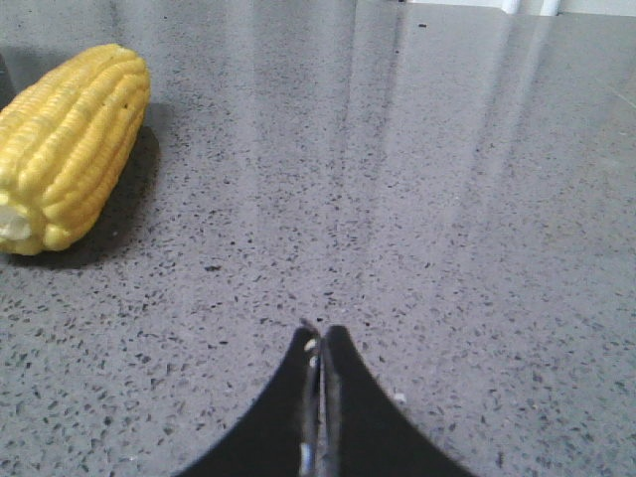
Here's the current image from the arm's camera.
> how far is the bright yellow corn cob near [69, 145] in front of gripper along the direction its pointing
3.5 inches
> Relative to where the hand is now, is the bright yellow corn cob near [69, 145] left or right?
left
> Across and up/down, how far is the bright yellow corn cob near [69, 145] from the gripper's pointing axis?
3.8 inches left, 1.4 inches up
